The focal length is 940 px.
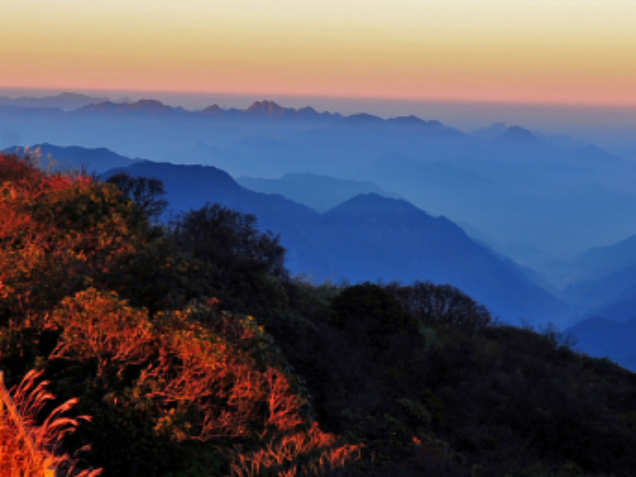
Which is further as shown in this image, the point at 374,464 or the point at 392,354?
the point at 392,354

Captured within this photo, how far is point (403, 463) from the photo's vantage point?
1030 centimetres

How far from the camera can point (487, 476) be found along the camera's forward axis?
1068cm

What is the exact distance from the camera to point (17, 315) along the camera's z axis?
435 inches

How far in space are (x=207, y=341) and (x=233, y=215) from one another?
55.9 ft

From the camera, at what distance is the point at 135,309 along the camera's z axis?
11.4 metres

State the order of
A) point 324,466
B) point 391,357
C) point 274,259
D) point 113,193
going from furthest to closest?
1. point 274,259
2. point 391,357
3. point 113,193
4. point 324,466

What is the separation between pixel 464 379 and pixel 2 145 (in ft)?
37.6

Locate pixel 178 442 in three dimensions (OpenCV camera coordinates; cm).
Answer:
(-144, 215, 1001)

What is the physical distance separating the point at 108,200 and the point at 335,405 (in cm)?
503

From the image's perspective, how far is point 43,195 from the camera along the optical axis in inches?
614

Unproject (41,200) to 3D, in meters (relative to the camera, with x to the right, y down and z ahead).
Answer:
(-4.40, -0.61, 15.38)

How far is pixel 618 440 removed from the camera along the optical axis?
20568 millimetres

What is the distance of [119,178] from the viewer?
70.6ft

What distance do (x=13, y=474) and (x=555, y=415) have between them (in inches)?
623

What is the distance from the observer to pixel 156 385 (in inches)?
410

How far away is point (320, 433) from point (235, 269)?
11520 millimetres

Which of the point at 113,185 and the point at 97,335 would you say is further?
the point at 113,185

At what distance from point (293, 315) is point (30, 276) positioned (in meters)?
9.55

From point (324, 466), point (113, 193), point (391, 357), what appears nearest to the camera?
point (324, 466)

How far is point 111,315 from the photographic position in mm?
10861

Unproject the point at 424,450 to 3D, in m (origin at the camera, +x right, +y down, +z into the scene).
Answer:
(1.33, 2.60, 11.48)

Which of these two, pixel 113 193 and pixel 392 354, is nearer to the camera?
pixel 113 193
